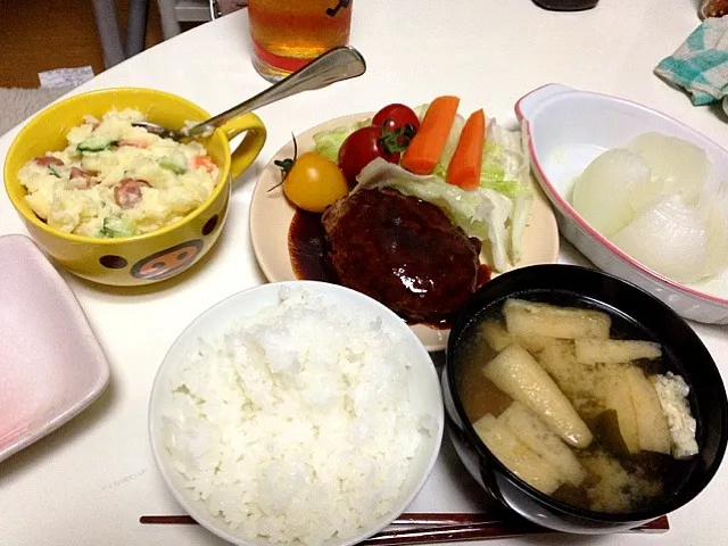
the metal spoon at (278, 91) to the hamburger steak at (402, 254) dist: 12.4 centimeters.
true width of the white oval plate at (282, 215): 18.2 centimeters.
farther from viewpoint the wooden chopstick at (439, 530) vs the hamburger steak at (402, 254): The hamburger steak.
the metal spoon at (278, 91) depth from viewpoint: 58.7 centimeters.
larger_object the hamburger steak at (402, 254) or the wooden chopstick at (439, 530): The wooden chopstick.
